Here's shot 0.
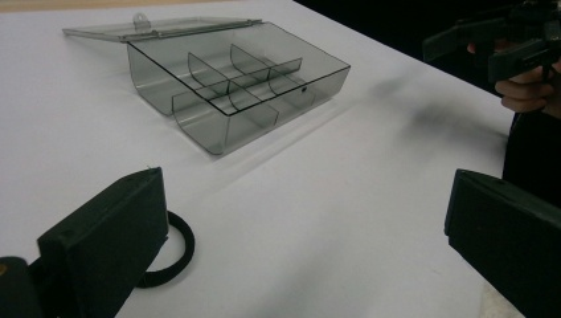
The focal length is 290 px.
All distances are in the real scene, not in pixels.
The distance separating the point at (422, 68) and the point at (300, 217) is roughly 0.429 m.
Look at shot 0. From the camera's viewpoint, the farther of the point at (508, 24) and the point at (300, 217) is the point at (508, 24).
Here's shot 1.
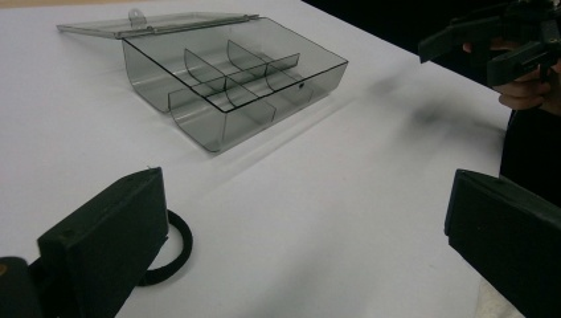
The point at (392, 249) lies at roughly 0.206 m from the camera.
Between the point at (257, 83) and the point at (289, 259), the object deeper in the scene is the point at (257, 83).
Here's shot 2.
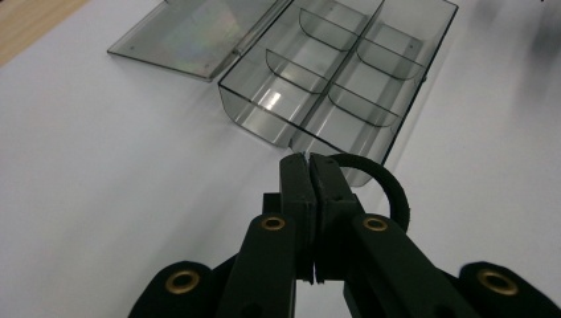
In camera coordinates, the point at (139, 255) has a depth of 0.194 m.
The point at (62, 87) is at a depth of 0.241 m.
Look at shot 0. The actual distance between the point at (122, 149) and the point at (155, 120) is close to 0.042 m.
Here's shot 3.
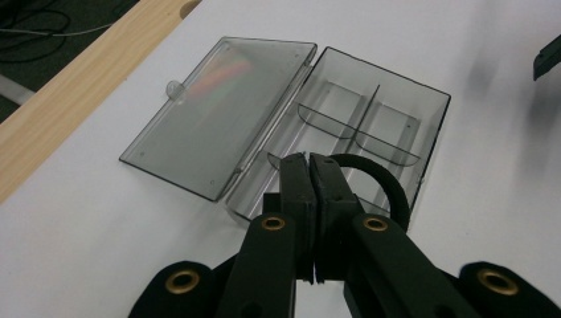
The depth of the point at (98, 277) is 0.229 m.
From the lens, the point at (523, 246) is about 0.245 m away.
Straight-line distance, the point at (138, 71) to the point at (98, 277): 0.215 m.
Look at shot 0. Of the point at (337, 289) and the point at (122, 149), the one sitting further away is the point at (122, 149).
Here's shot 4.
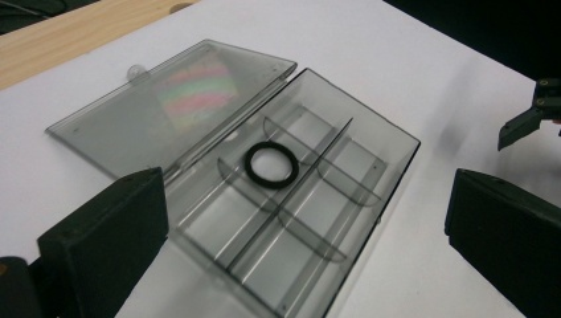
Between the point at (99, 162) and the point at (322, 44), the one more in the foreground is the point at (99, 162).
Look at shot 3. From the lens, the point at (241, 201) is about 0.248 m away.
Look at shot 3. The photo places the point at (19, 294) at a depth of 0.224 m.
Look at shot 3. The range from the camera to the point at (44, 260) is 0.235 m.
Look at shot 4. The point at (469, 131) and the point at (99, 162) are 0.381 m apart.
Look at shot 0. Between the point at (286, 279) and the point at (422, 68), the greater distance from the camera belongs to the point at (422, 68).
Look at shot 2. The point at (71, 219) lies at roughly 0.200 m from the camera.
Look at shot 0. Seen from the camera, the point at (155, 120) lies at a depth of 0.243 m.
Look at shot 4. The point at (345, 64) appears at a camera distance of 0.356 m.
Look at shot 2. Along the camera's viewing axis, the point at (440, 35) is 0.246 m out.
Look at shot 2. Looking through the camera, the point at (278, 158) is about 0.228 m away.
